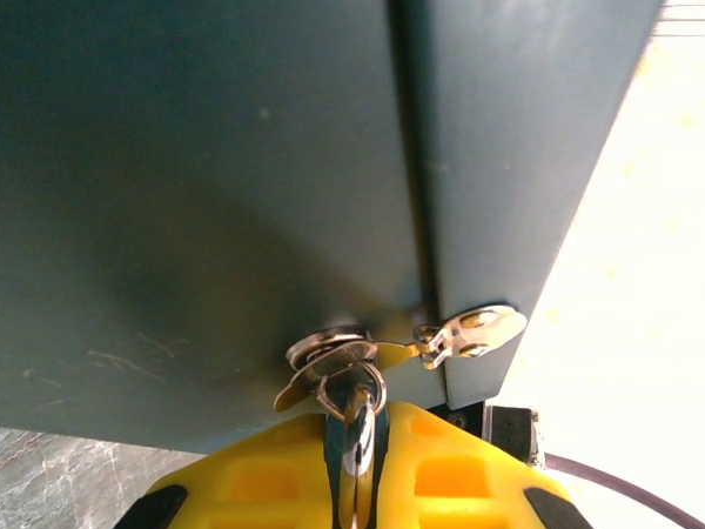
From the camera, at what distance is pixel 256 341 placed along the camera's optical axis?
7.8 centimetres

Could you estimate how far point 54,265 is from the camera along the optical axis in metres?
0.052

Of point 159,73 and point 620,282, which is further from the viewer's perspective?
point 620,282

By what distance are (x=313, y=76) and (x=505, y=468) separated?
60 mm

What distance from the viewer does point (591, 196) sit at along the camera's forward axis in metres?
0.629

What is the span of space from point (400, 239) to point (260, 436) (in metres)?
0.043

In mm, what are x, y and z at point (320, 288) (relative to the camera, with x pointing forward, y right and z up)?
(69, -5, -4)

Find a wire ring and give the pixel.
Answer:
[343, 370]

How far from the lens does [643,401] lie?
58.3 centimetres

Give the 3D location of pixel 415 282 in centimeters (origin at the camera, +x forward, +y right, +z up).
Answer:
(7.4, 1.0, -0.3)

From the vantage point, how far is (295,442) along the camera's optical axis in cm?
7.7

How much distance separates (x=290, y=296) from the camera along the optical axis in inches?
2.72

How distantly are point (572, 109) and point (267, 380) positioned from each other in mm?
71

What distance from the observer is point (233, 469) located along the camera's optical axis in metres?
0.069

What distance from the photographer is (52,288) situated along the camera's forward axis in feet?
0.180

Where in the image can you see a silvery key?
(476, 329)

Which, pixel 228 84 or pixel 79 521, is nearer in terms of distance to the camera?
pixel 228 84

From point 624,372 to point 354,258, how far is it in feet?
2.125
